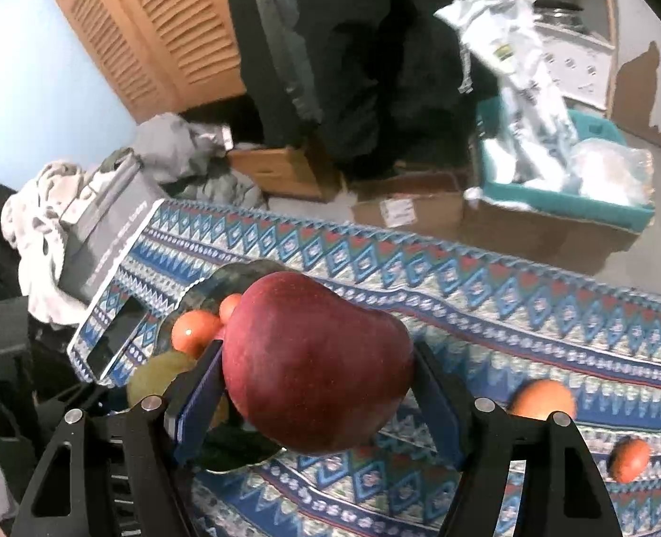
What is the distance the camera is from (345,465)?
204mm

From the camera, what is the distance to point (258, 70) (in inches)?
19.09

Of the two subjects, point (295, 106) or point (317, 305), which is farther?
point (295, 106)

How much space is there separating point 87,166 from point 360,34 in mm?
1061

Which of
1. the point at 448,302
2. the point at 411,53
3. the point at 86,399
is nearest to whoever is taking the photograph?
the point at 86,399

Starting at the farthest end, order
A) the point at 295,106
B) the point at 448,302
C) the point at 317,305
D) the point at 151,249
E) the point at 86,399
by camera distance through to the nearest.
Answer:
the point at 295,106 > the point at 151,249 > the point at 448,302 > the point at 86,399 > the point at 317,305

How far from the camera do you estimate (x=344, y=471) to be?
0.660ft

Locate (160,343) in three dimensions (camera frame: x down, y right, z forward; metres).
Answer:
(0.097, -0.217, 0.320)

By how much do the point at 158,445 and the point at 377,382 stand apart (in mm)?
70

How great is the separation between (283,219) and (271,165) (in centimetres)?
53.3

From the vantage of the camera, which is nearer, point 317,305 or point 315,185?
point 317,305

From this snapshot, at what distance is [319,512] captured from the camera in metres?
0.182

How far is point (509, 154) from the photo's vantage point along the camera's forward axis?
416 mm

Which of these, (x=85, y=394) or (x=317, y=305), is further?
(x=85, y=394)

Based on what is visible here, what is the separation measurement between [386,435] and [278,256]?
0.253m

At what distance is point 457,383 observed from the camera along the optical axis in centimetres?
8.3

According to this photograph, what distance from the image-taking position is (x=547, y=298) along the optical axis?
0.235 metres

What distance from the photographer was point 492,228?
442 mm

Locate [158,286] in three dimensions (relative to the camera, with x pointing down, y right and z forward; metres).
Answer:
(0.030, -0.289, 0.431)

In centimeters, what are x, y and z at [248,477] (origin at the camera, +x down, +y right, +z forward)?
(21.3, -8.1, 23.2)

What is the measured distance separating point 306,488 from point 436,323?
0.191 metres

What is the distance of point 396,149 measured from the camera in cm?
68.8

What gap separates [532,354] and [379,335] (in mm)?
229
